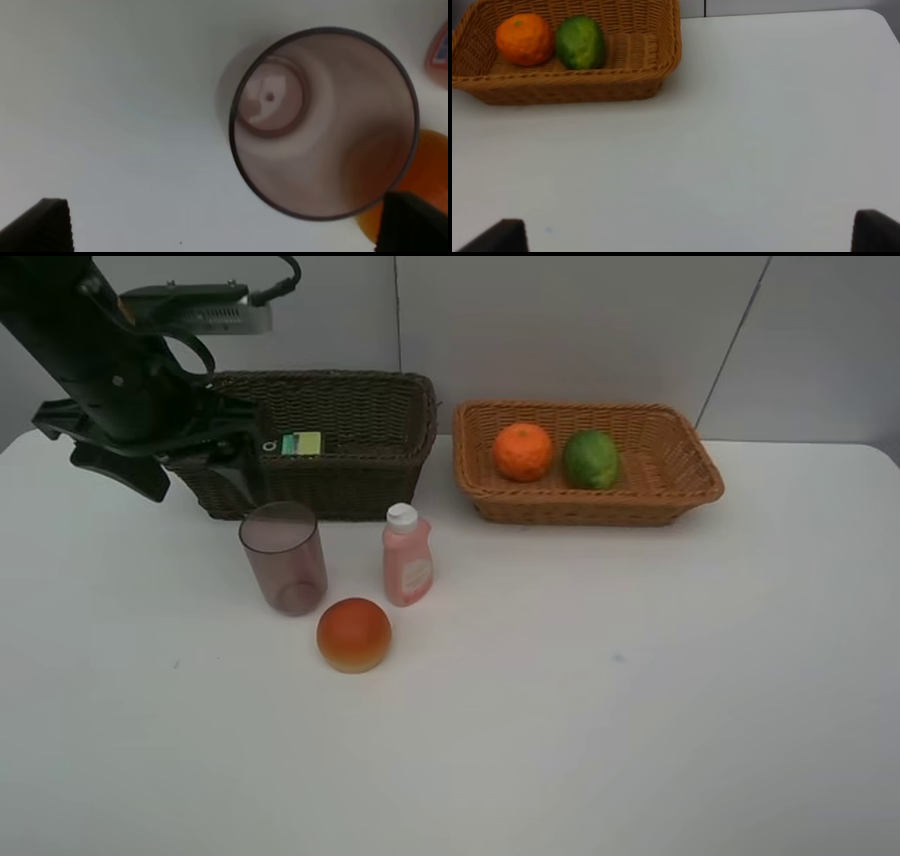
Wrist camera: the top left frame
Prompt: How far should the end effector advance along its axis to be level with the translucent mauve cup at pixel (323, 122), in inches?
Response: 4.1 in

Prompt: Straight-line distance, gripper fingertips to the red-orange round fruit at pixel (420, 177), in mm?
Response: 126 mm

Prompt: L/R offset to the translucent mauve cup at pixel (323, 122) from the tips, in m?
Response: 0.057 m right

